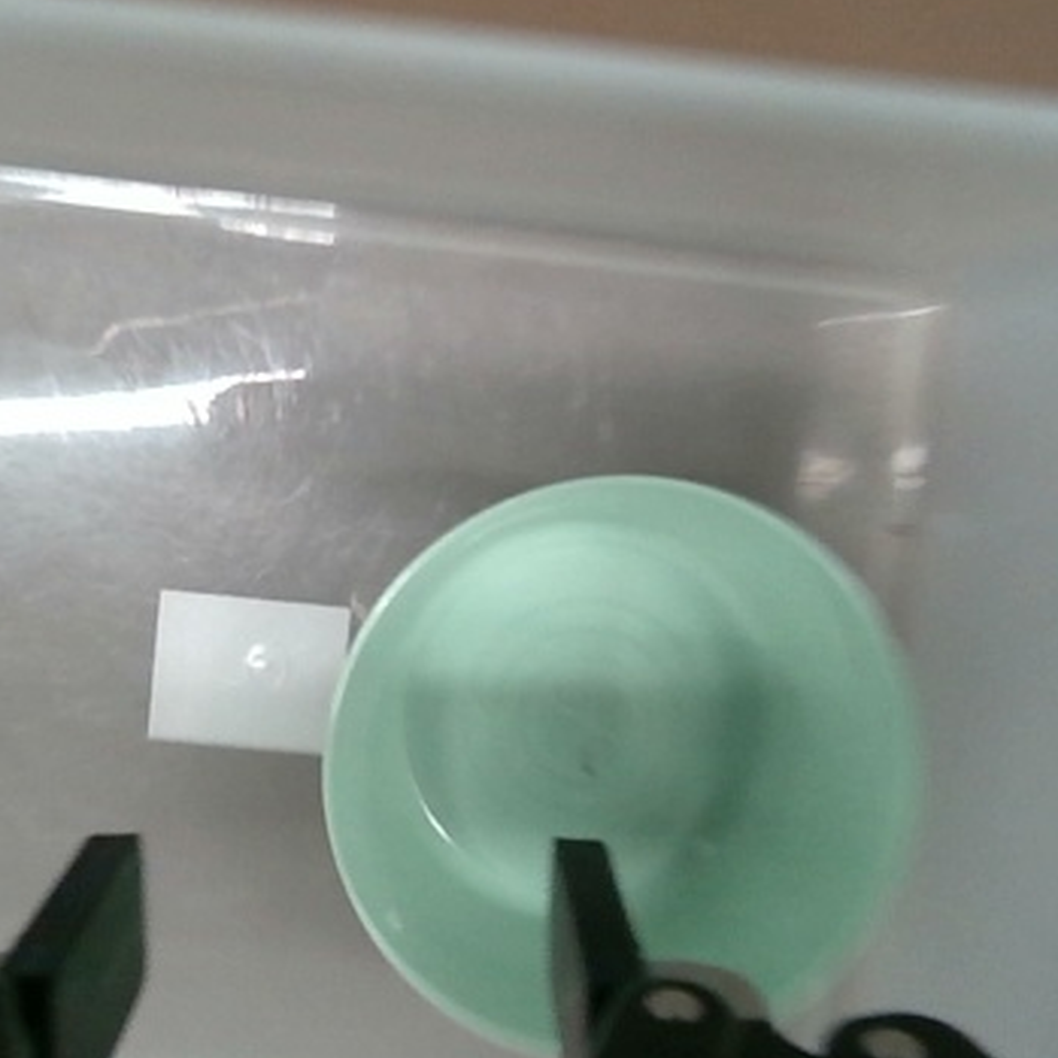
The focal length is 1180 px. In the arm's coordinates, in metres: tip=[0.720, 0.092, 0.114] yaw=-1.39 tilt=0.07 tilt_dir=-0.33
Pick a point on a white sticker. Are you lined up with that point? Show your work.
White sticker: at (247, 668)
Spot straight below the gripper: (355, 781)
Offset right in the image ≈ -0.026 m
Offset up in the image ≈ 0.019 m
Image right, in the arm's axes = (cos(yaw), sin(yaw)) = (cos(-1.39), sin(-1.39)) = (0.180, -0.984)
Image up, in the arm's axes = (-sin(yaw), cos(yaw)) = (0.984, 0.180)
Move = offset right * image right + offset up * image up = -0.026 * (0.180, -0.984) + 0.019 * (0.984, 0.180) = (0.014, 0.029) m
Target = tip + move = (0.720, 0.092) + (0.014, 0.029) = (0.734, 0.121) m
Distance to move = sqrt(0.014^2 + 0.029^2) = 0.032 m
Lined up (within 0.02 m)? 0.032 >= 0.02, so no
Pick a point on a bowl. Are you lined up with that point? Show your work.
Bowl: at (629, 759)
Spot straight below the gripper: (355, 781)
Offset right in the image ≈ 0.065 m
Offset up in the image ≈ -0.005 m
Image right, in the arm's axes = (cos(yaw), sin(yaw)) = (cos(-1.39), sin(-1.39)) = (0.180, -0.984)
Image up, in the arm's axes = (-sin(yaw), cos(yaw)) = (0.984, 0.180)
Move = offset right * image right + offset up * image up = 0.065 * (0.180, -0.984) + (-0.005) * (0.984, 0.180) = (0.007, -0.065) m
Target = tip + move = (0.720, 0.092) + (0.007, -0.065) = (0.727, 0.027) m
Distance to move = sqrt(0.007^2 + (-0.065)^2) = 0.065 m
Lined up (within 0.02 m)? 0.065 >= 0.02, so no
